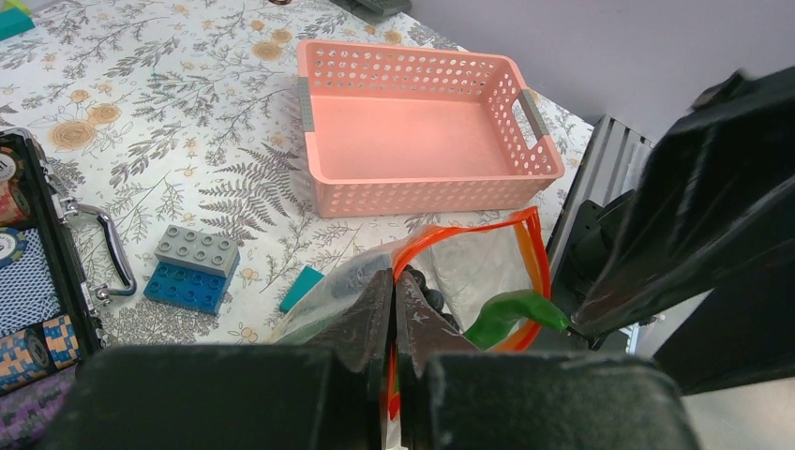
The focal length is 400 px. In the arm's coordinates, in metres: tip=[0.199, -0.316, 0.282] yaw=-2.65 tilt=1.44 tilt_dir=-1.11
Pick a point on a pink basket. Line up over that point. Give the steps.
Pink basket: pixel (418, 149)
Going straight down, the gripper lands at: (326, 399)
Gap right in the picture ≈ 0.090 m
Gap up in the picture ≈ 0.317 m
Picture right, in the arm's axes = (cos(yaw), sin(yaw)) = (cos(-2.65), sin(-2.65)) = (-0.882, -0.472)
Picture up, in the arm's axes = (-sin(yaw), cos(yaw)) = (0.472, -0.882)
Move = gap right × picture right + gap up × picture up = 0.090 × (-0.882, -0.472) + 0.317 × (0.472, -0.882) = (0.070, -0.322) m
Target = tip + move = (0.199, -0.316) + (0.070, -0.322) = (0.269, -0.638) m
Length of the move = √(0.070² + (-0.322)²) = 0.330 m
Lined up already (within 0.02 m)? 0.330 ≥ 0.02, so no
